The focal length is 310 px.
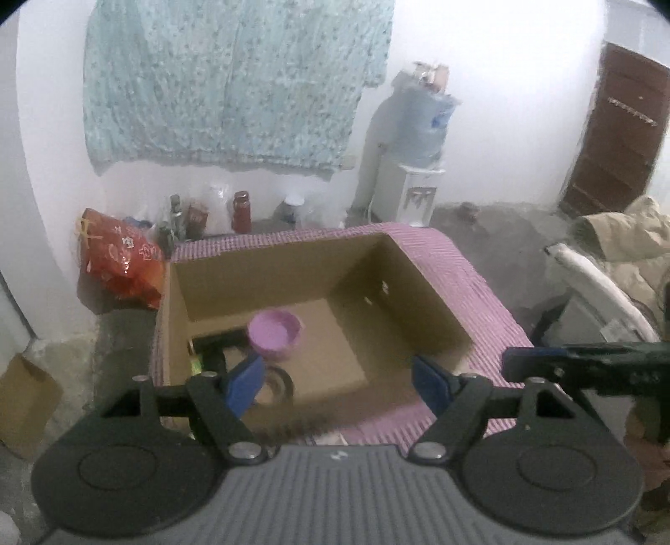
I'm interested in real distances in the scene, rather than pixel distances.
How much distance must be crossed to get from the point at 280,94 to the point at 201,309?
3.817 feet

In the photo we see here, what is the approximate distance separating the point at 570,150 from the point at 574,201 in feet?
1.691

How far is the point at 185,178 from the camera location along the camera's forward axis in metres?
1.269

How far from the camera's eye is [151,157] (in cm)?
112.9

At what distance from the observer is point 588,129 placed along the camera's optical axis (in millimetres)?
1941

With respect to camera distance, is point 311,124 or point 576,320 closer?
point 576,320

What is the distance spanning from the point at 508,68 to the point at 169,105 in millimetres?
1882

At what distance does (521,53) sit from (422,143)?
107.1 cm

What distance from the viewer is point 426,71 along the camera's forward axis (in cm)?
123.0

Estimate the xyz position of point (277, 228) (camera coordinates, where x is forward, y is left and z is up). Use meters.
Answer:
(1.548, 0.321, 0.278)

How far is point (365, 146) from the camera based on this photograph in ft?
4.992

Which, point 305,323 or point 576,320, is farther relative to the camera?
point 576,320

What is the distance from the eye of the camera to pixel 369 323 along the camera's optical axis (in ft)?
1.486

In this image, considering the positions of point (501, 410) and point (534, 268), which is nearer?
point (501, 410)

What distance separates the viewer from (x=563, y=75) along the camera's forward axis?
1.488 meters

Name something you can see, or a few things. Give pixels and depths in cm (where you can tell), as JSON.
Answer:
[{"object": "dark ring", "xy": [279, 384]}, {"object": "brown door", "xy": [616, 138]}, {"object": "pink striped cloth", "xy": [473, 277], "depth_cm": 58.0}, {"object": "pink bowl", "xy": [274, 331], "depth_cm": 40.0}, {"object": "open cardboard box", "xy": [419, 289], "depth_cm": 39.4}, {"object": "red bag", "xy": [122, 260], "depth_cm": 82.7}]

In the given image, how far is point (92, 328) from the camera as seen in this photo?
0.881m

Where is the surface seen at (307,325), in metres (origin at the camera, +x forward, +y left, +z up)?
(0.440, 0.047, -0.060)
